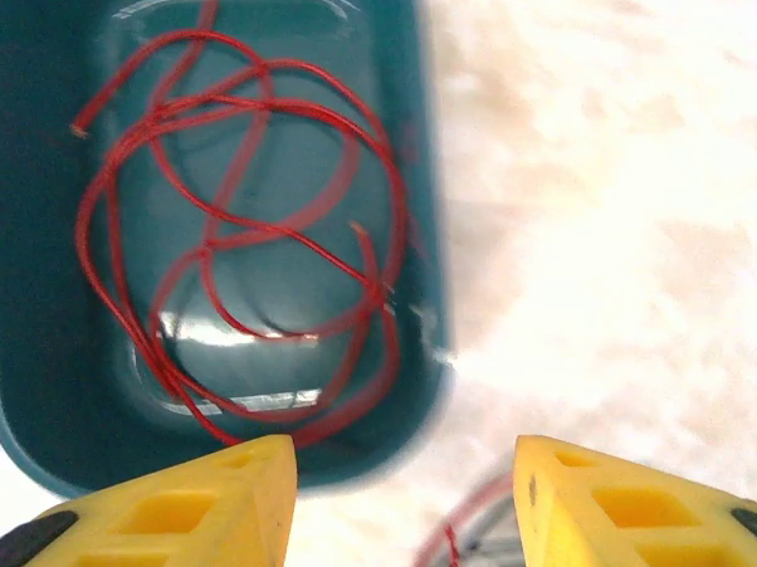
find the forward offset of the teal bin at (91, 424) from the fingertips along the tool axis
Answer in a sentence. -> The forward offset of the teal bin at (91, 424) from the gripper's fingertips along the tool axis is 8.5 centimetres.
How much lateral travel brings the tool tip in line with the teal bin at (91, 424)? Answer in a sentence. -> Compared with the fingertips, the teal bin at (91, 424) sits off to the side by 12.8 centimetres left.
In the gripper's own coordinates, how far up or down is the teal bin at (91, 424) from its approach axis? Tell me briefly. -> Move the gripper 7.0 centimetres down.
